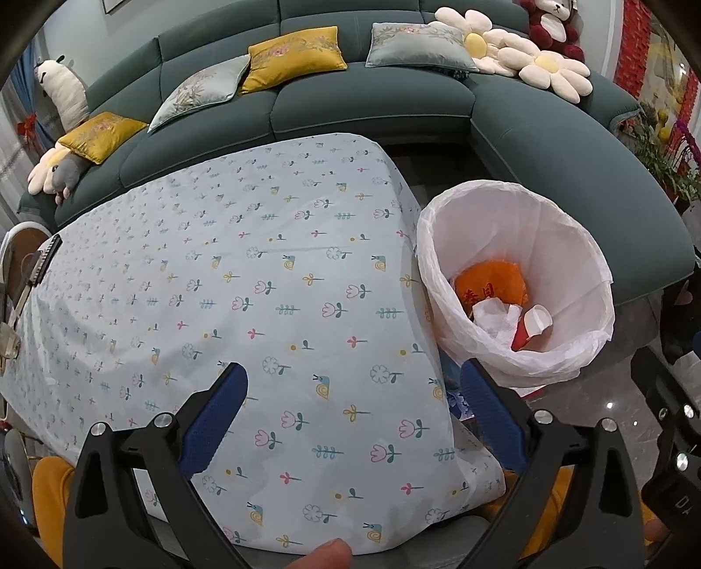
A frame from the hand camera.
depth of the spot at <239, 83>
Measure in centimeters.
82.3 cm from the camera.
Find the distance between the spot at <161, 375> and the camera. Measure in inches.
Roughly 8.9 in from the viewpoint.
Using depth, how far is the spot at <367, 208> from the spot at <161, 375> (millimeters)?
308 mm
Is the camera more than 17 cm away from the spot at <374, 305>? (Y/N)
Y
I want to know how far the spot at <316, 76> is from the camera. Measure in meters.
The depth is 0.766 m.
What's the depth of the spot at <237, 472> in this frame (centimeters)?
It's 17.5 cm away.
